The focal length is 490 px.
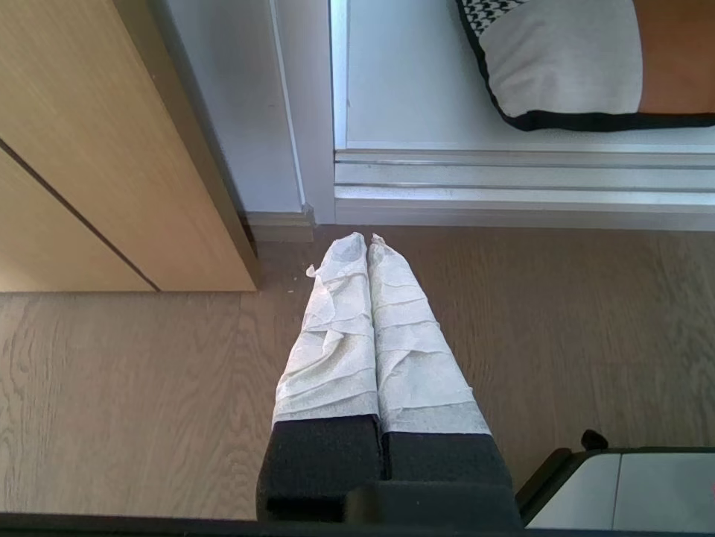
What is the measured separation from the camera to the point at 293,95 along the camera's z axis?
52.1 cm

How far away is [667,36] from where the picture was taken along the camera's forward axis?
72.0 centimetres

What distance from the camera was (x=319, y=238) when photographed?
31.46 inches

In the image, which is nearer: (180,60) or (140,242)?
(180,60)

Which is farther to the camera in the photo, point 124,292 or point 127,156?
point 124,292

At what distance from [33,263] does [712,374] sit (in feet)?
3.204

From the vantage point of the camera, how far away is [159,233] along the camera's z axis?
0.543 meters

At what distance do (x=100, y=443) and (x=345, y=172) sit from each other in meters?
0.547

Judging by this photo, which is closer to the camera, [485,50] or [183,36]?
[183,36]

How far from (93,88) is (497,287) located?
62.8cm

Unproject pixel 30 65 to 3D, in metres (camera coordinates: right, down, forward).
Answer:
(-0.222, -0.139, 0.312)

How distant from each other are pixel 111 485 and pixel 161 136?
0.530 m

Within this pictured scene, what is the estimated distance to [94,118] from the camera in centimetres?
36.1

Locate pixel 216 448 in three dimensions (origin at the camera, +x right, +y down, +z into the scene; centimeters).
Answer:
(-20.3, 25.8, 67.5)

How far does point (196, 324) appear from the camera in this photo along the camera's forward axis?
73.4cm

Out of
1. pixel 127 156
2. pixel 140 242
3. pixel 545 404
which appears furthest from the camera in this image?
pixel 545 404

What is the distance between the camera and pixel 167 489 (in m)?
0.655

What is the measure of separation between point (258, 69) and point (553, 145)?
0.522 metres

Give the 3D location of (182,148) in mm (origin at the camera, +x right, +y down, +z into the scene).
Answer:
(-149, -101, 400)

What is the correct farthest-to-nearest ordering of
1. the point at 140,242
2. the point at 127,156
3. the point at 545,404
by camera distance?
the point at 545,404 → the point at 140,242 → the point at 127,156

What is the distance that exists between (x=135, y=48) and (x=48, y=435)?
618 millimetres

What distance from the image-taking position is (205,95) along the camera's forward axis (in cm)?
49.6

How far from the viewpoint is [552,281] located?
2.597 ft
